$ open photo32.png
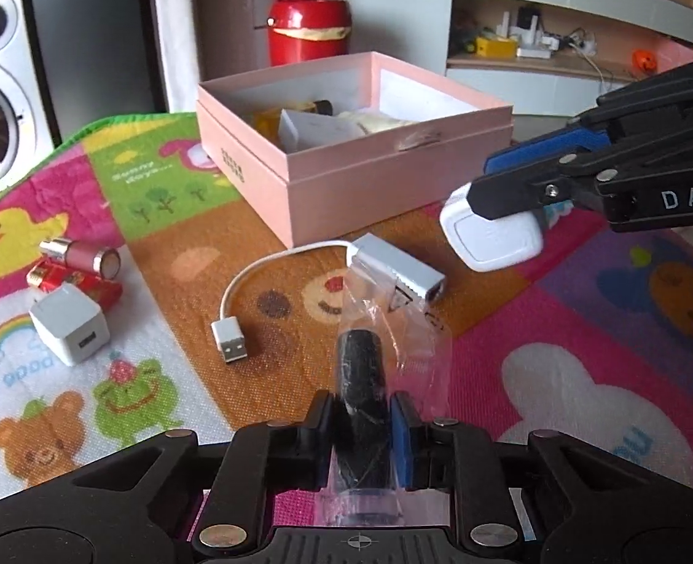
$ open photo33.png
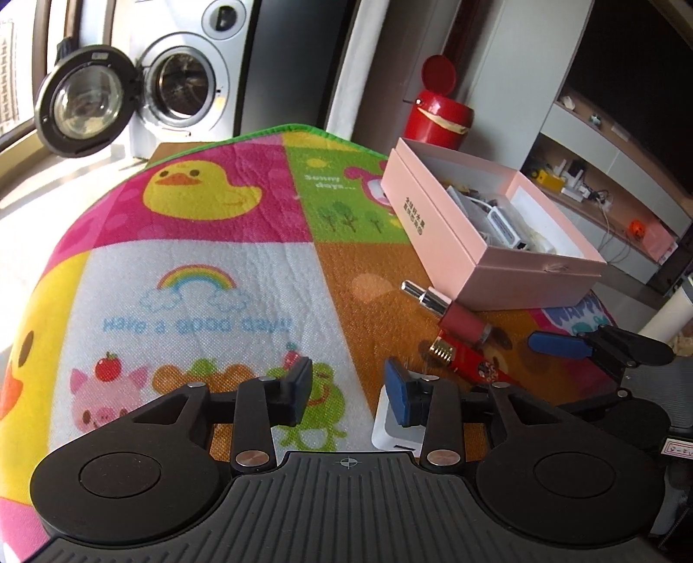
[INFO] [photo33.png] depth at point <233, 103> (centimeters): 109.5
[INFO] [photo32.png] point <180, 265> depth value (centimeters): 29.0
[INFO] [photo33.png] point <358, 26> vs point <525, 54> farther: point <525, 54>
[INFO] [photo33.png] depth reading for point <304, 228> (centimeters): 28.8
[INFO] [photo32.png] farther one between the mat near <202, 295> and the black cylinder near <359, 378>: mat
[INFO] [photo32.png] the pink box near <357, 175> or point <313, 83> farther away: point <313, 83>
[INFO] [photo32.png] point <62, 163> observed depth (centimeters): 41.2
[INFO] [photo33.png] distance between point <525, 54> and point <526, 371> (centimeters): 167.2
